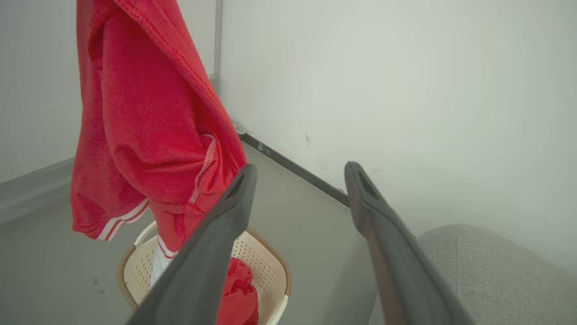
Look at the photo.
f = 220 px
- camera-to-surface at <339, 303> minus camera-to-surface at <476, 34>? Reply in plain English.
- Close to 0.129 m.
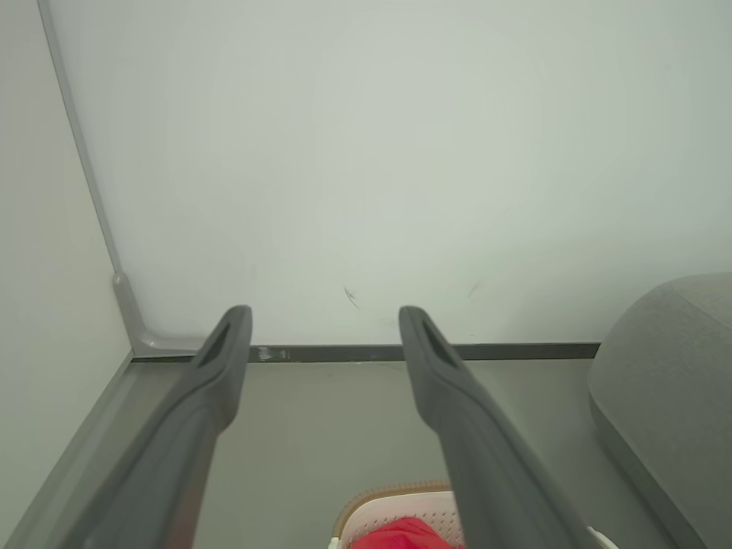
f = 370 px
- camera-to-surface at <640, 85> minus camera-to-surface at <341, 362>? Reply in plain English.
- Close to -0.203 m.
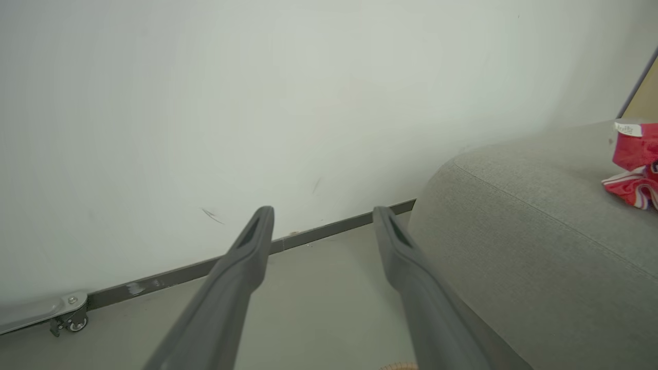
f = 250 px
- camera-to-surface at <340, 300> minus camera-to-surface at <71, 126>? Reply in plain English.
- Close to 0.211 m.
